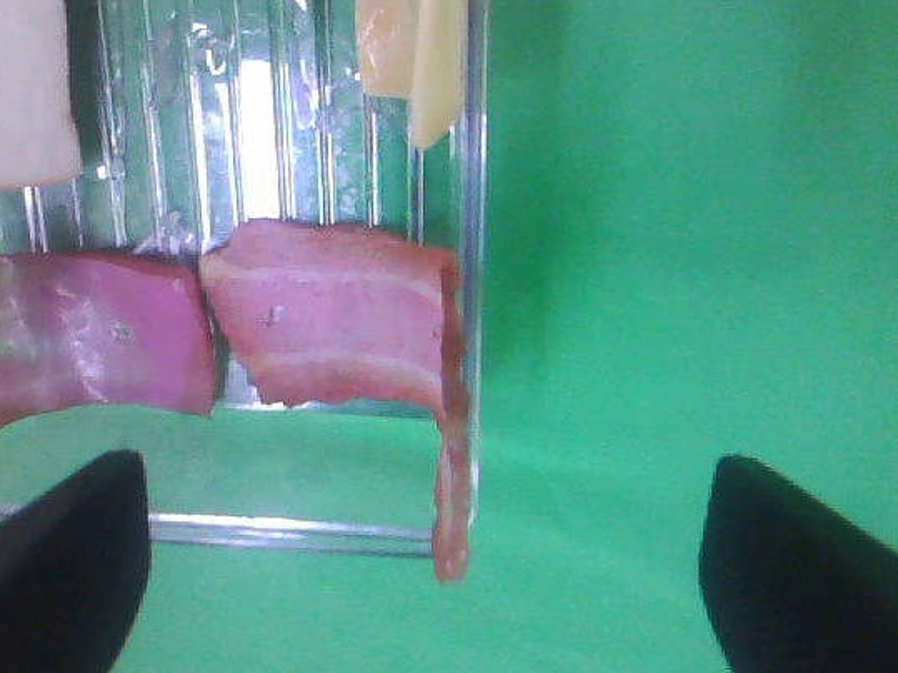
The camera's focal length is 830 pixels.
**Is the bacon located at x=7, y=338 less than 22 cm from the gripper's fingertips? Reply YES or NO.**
YES

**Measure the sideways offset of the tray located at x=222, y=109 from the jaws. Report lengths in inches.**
1.9 to the left

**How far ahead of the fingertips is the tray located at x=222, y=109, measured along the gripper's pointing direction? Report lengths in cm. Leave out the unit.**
10.9

